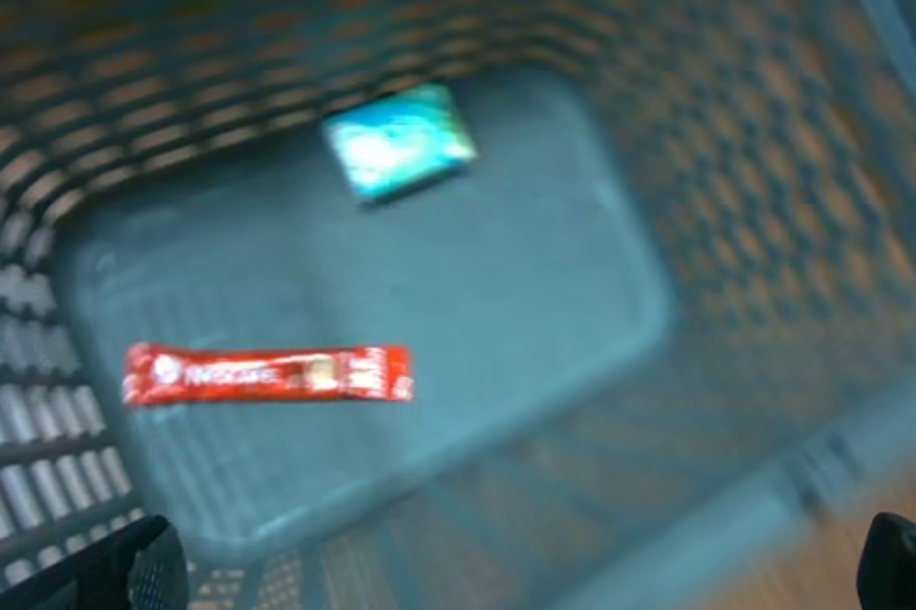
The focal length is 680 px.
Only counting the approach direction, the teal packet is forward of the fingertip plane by 14 inches.
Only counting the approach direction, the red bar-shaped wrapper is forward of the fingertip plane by 11 inches.
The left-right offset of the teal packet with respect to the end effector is 3 inches to the left.
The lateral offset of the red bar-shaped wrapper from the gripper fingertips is 6 inches to the left.
